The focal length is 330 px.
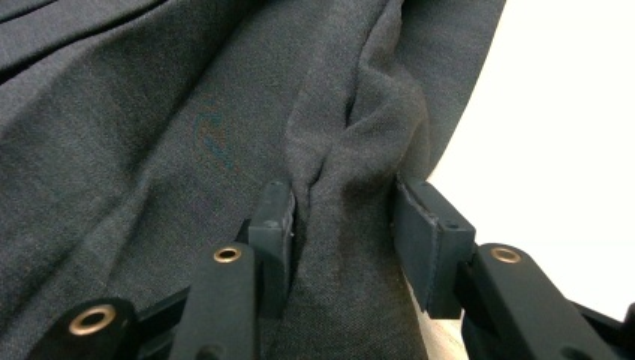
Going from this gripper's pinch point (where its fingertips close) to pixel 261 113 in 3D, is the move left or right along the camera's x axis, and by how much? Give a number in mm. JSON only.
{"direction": "left", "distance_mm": 33}

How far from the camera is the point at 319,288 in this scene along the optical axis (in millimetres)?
87

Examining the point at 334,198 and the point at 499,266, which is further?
the point at 334,198

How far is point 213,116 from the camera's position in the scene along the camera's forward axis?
142 millimetres

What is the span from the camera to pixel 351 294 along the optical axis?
0.293ft

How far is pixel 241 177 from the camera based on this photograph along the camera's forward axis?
128 millimetres

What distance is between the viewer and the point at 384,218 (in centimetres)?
10.8

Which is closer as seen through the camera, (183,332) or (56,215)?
(183,332)

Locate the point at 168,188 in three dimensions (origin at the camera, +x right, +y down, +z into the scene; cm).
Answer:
(-5.8, 0.3, 12.7)

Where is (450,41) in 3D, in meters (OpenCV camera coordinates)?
(0.063, -0.066, 0.154)

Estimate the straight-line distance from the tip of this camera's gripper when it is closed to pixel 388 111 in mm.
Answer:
33

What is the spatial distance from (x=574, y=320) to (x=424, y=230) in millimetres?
32

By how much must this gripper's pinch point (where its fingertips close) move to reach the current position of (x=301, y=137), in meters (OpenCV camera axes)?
(-0.014, -0.022, 0.003)

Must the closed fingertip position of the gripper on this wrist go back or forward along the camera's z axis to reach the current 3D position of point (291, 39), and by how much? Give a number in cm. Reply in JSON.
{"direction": "forward", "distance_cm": 3.8}

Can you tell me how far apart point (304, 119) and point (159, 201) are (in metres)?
0.06

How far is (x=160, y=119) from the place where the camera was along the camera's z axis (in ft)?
0.46

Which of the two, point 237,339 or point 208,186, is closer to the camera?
point 237,339

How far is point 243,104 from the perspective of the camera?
14.3cm

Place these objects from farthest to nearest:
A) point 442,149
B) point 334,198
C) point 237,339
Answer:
1. point 442,149
2. point 334,198
3. point 237,339

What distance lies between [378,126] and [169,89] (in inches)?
3.59

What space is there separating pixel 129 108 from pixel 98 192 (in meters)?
0.04

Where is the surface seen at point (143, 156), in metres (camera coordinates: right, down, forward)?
(-0.072, -0.009, 0.134)

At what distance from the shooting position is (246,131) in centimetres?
13.6

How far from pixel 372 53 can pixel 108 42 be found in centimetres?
9.8

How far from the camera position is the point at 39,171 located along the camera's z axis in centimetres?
11.2

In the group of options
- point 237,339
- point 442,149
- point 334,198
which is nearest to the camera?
point 237,339

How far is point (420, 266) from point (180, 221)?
88 mm
